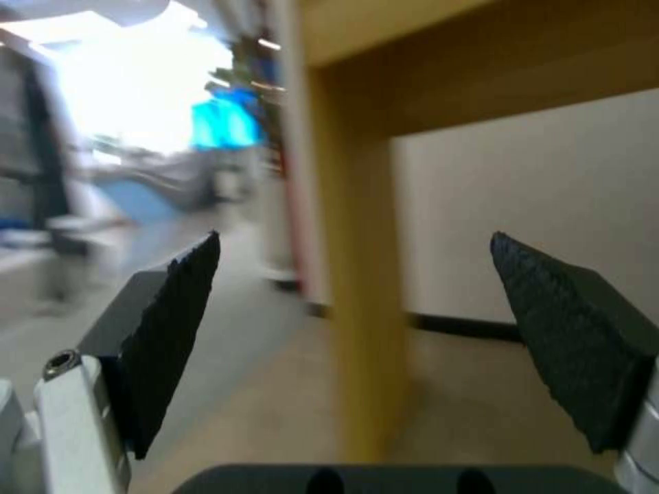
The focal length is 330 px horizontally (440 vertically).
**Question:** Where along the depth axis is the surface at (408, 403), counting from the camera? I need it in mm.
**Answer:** Estimated at 909mm.

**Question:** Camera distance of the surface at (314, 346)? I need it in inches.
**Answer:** Close to 50in.

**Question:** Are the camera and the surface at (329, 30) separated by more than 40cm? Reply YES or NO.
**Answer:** YES

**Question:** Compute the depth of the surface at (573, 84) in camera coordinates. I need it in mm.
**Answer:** The depth is 638mm.

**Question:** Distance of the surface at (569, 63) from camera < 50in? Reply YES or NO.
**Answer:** YES

